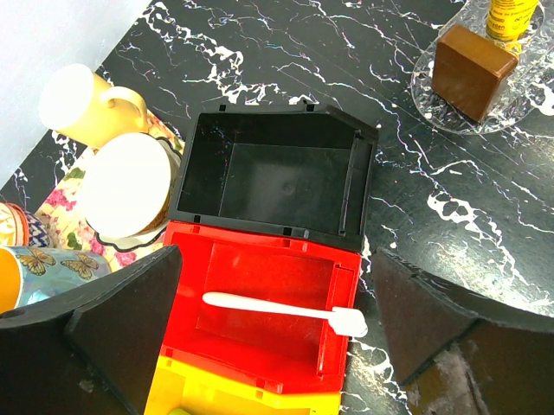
What is the distance between the camera and the yellow bin at (225, 389) in cm? Format: JSON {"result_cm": 27.5}
How far is the yellow bin at (225, 389) away from the red bin at (260, 245) in cm? Format: JSON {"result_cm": 12.2}
hey which is further back, the red bin at (260, 245) or the black bin at (277, 186)
Format: JSON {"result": "black bin"}
What depth would a depth sensor at the camera report for the white toothbrush at (277, 307) in cm? Format: JSON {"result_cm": 31.4}
Based on this photo, what's the distance between the white toothbrush at (277, 307) and the surface at (111, 105) in cm? Format: JSON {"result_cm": 28.8}
